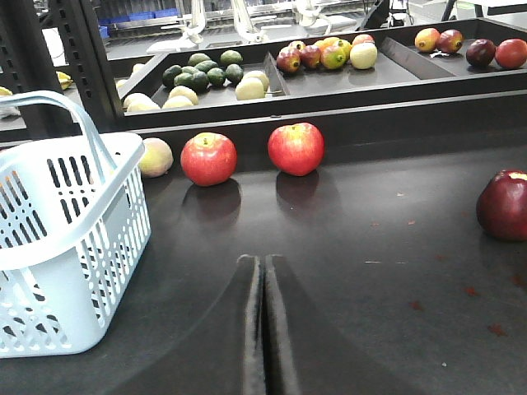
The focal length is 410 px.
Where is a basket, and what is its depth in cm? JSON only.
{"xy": [76, 224], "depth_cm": 36.0}
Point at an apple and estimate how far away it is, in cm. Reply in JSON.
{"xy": [209, 156], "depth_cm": 68.5}
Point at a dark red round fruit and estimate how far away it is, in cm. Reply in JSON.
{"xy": [482, 49], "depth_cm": 113.8}
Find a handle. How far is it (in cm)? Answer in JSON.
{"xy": [39, 96], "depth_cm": 39.0}
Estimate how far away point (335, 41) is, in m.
1.388
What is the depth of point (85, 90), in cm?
81.1
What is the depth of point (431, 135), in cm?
81.1
